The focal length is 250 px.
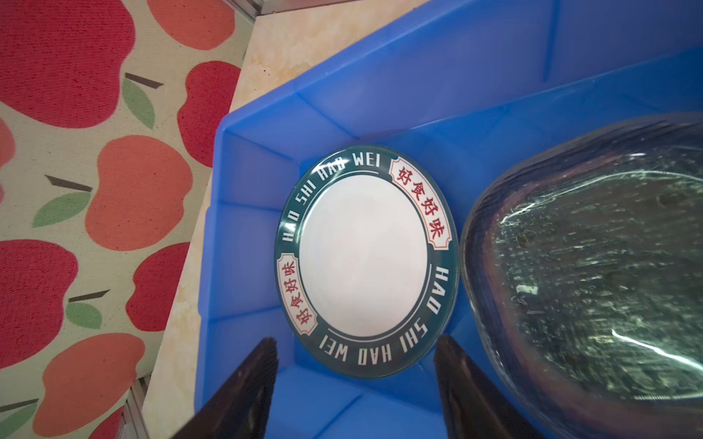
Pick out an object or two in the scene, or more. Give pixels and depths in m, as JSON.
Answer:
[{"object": "green-rimmed plate", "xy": [365, 262], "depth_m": 0.223}]

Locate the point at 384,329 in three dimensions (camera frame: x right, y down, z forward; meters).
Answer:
(0.023, 0.090, 0.198)

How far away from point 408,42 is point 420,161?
9.7 centimetres

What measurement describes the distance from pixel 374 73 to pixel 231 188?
15.9 cm

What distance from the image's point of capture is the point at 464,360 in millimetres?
75

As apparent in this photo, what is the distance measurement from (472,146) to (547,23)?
0.269 ft

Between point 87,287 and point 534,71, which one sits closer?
point 534,71

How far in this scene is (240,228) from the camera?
234 mm

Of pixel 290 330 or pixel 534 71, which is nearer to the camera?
pixel 534 71

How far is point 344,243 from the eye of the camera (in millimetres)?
237

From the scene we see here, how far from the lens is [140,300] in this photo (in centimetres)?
46.8

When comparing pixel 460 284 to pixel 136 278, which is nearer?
pixel 460 284

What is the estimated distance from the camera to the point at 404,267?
0.201 m

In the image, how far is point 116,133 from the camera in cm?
37.2

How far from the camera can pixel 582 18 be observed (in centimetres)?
12.0

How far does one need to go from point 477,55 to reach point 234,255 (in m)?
0.235

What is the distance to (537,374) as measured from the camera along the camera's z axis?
0.139 meters

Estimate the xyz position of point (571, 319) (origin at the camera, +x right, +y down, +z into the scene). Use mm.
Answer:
(122, 58, 139)
